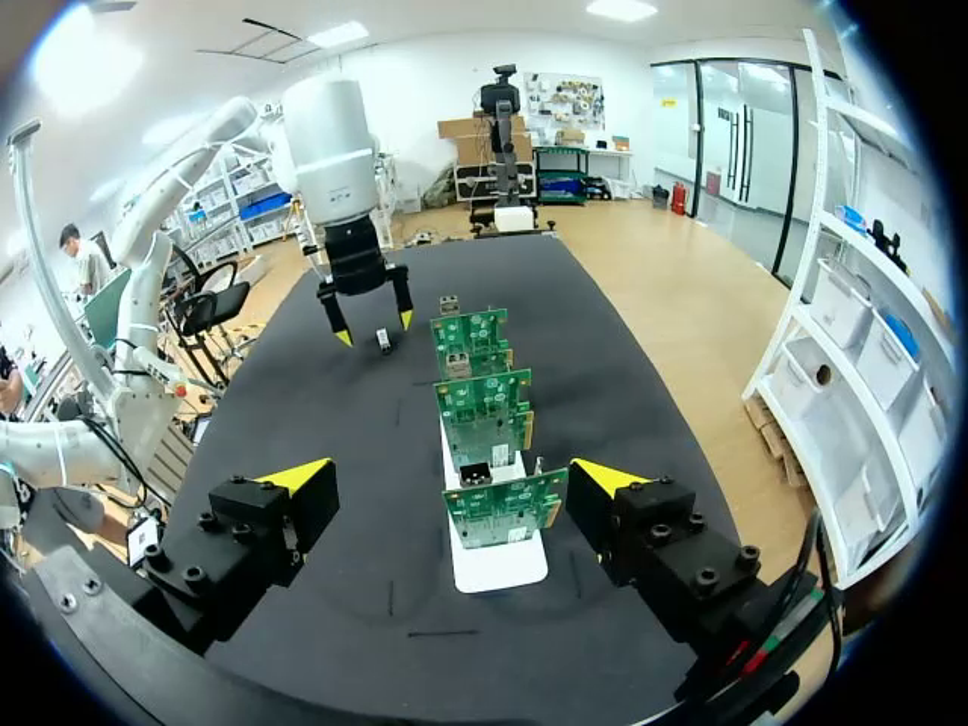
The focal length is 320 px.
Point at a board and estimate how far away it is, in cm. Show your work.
Pixel: (486, 412)
Opposite edges: (445, 428), (533, 414)
Span in pixels = √((533 − 445)² + (428 − 414)²) = 89 px
Real span ≈ 6.7 cm
Depth = focal length × real span ÷ span in pixels = 320 × 6.7 ÷ 89 = 24.1 cm
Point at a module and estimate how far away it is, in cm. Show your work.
Pixel: (472, 347)
Opposite edges: (436, 349), (503, 340)
Span in pixels = √((503 − 436)² + (349 − 340)²) = 68 px
Real span ≈ 6.0 cm
Depth = focal length × real span ÷ span in pixels = 320 × 6.0 ÷ 68 = 28.2 cm
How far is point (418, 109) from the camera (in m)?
2.942
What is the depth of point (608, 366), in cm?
39.7
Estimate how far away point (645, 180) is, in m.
3.598
